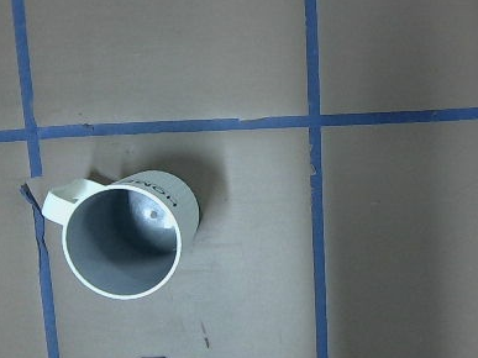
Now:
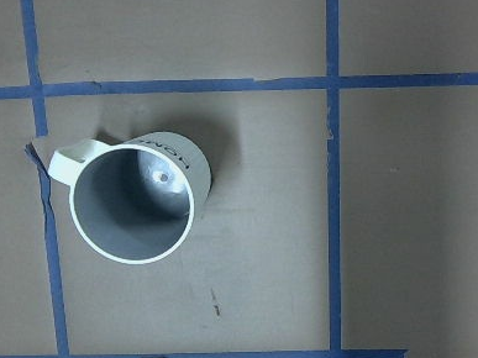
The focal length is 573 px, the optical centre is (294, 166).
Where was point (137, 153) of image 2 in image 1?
[127, 193]
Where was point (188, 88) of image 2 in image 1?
[176, 128]
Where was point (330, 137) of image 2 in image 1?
[313, 173]
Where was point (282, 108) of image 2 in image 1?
[266, 145]
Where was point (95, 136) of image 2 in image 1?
[88, 176]
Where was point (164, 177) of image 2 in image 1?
[154, 214]
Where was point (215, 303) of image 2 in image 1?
[205, 335]
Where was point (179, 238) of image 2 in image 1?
[168, 273]
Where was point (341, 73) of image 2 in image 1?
[322, 112]
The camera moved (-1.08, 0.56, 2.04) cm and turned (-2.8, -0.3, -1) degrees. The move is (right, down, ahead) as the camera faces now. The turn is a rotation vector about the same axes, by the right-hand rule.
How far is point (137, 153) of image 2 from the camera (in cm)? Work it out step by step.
In image 1: (127, 193)
Lens distortion: small
Corrected for the turn = (127, 193) rotated by (2.8, 0.3, 1) degrees = (130, 162)
Shift in y = 162 - 153 = 9 px, too small to triangulate
Estimated depth: about 47.7 cm
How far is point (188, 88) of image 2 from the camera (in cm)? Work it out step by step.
In image 1: (176, 128)
Lens distortion: small
Corrected for the turn = (176, 128) rotated by (2.8, 0.3, 1) degrees = (180, 98)
Shift in y = 98 - 88 = 10 px
Pixels from centre = 98 - 166 = -68 px
Depth = (focal length * move down - pixels from centre * move ahead) / shift = (573 * 0.56 - (-68) * 2.04) / 10 = (320.88 - (-138.72)) / 10 = 459.6 / 10 = 46.0 cm
